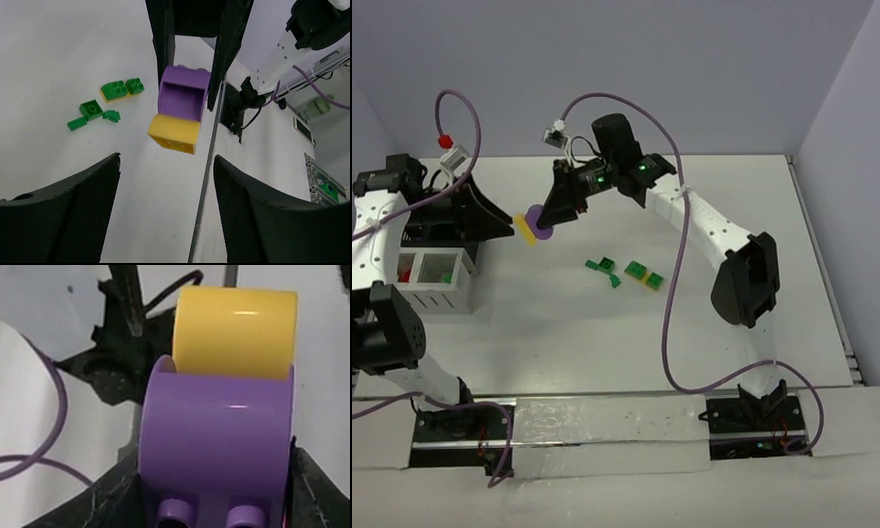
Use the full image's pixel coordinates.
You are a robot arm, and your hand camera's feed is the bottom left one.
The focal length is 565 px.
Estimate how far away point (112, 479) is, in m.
0.117
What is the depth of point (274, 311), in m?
0.145
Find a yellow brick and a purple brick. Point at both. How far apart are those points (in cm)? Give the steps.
Yellow brick: at (231, 328), depth ≈ 14.7 cm
Purple brick: at (214, 462), depth ≈ 11.7 cm
Gap across the image ≈ 3.1 cm
Depth gap = 14.7 - 11.7 = 3.0 cm
Straight-line distance = √(gap across the image² + depth gap²) = √(3.1² + 3.0²) = 4.3 cm
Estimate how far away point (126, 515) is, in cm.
11.1
